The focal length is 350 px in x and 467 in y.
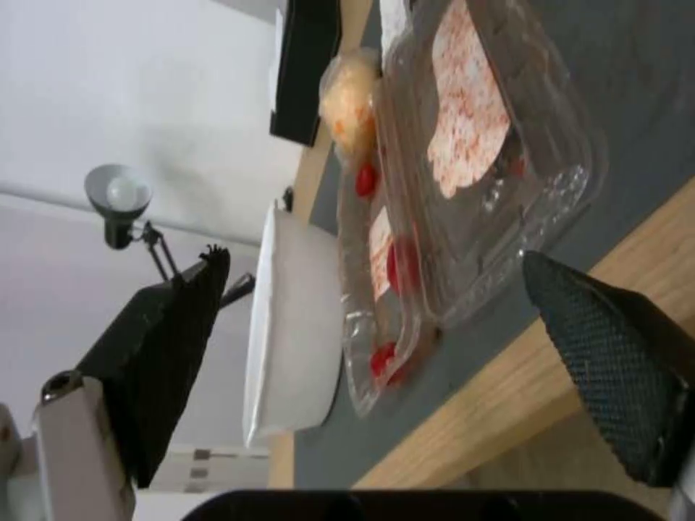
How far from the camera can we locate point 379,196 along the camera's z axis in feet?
1.106

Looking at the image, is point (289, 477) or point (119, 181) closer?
point (289, 477)

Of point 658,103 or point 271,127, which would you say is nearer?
point 658,103

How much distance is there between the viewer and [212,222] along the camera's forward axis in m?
1.051

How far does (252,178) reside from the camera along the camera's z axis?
960mm

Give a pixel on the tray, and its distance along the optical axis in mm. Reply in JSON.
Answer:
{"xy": [470, 181], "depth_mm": 189}

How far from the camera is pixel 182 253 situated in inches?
41.23

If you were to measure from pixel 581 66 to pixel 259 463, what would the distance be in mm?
1121

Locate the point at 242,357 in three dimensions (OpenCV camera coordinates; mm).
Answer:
(-375, 263, 1245)

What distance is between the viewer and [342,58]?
368 mm

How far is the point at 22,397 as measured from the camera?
33.72 inches

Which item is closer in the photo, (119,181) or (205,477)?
(119,181)

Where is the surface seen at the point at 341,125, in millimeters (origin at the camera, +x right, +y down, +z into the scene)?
(-8, -103, 364)

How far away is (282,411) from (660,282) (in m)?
0.334

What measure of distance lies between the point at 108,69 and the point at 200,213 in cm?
35.2

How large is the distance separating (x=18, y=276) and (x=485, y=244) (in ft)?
3.884

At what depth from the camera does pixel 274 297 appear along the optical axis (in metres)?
0.351

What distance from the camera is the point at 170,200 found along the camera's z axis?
986 millimetres
